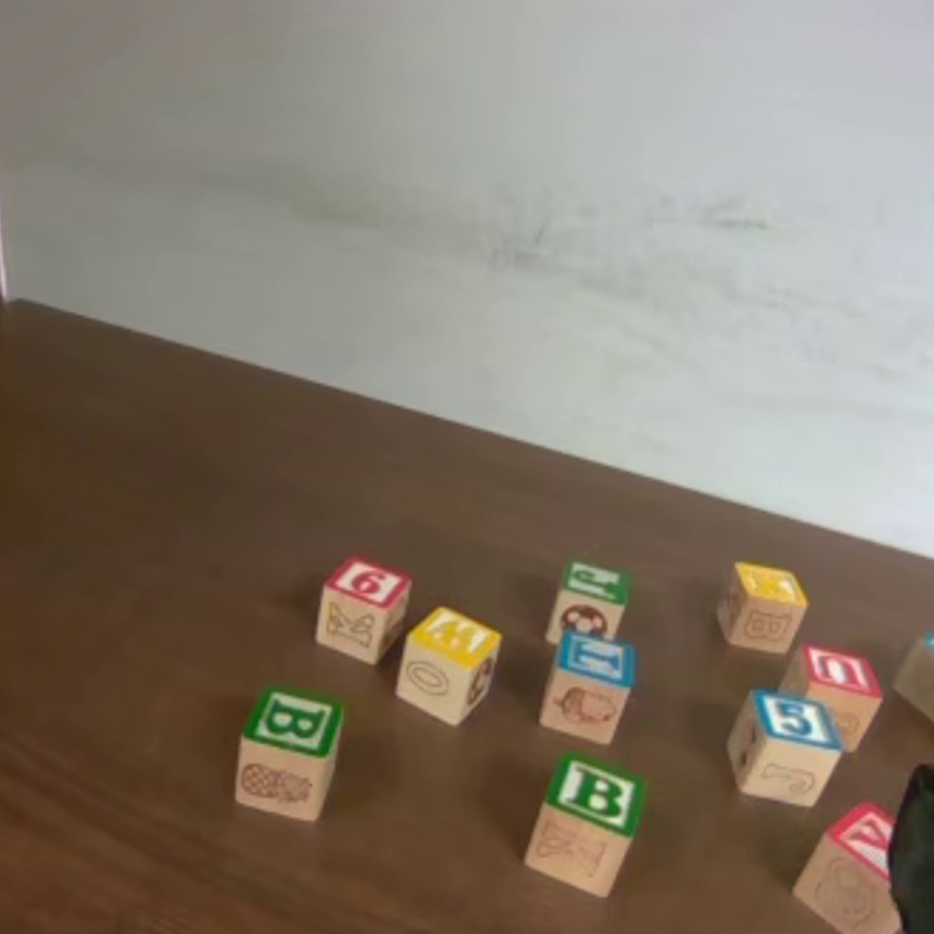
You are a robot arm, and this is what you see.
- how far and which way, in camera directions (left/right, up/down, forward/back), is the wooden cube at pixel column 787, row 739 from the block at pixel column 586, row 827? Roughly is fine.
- 9 cm to the right, 2 cm up and 5 cm forward
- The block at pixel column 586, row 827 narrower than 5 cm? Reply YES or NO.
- YES
